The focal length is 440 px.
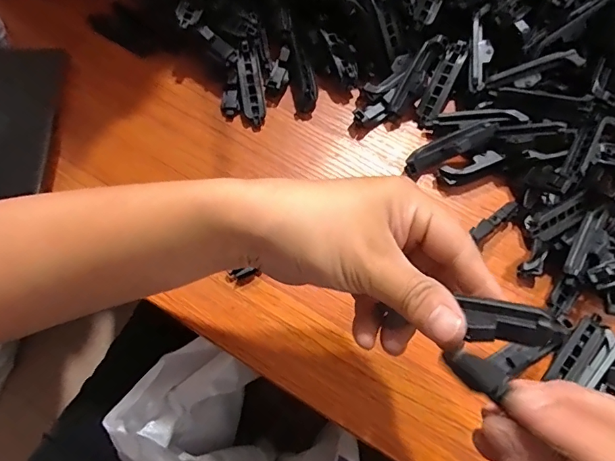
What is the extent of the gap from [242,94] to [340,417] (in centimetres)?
25.8

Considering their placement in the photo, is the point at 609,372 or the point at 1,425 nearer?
the point at 609,372

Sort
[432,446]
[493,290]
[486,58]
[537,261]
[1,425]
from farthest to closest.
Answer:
[1,425], [486,58], [537,261], [432,446], [493,290]

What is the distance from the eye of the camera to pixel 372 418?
285 millimetres

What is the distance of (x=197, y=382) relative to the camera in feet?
1.336

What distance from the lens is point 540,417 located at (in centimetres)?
14.0

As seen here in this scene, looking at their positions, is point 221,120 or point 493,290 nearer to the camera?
point 493,290

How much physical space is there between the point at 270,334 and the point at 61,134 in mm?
244

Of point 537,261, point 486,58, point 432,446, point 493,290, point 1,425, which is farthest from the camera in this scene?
point 1,425

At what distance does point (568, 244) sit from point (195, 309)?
266 millimetres

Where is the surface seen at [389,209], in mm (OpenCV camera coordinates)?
(36, -9, 193)

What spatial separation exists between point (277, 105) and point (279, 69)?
3.4cm

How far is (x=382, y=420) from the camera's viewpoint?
0.285 m

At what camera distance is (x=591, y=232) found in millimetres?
305

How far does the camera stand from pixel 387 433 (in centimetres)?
28.3

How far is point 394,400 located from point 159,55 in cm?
35.4

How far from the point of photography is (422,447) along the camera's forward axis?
28.1cm

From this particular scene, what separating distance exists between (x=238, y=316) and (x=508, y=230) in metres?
0.214

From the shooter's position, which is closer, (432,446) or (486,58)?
(432,446)

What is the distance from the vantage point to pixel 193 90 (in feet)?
1.248

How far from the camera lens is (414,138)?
0.367 m

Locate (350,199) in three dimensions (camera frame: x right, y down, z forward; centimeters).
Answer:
(1.9, -1.4, 19.4)

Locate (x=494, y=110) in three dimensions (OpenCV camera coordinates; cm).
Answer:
(14.6, -9.4, 34.3)
